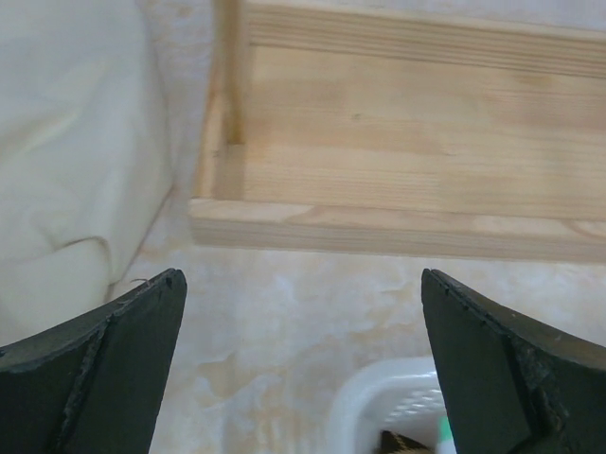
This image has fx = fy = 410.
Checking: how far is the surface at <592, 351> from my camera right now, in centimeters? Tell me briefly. Looks like 7.7 cm.
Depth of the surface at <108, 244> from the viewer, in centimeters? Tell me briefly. The surface at <108, 244> sits about 28.5 cm away.
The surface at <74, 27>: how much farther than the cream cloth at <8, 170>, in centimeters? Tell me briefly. 7.2 cm.
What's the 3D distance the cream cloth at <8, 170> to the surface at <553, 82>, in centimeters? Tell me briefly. About 52.9 cm.
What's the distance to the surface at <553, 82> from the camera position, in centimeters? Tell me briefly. Around 44.5 cm.
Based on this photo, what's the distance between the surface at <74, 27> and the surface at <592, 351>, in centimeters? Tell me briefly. About 45.3 cm, straight-line.
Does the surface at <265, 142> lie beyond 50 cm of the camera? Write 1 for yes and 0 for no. 0
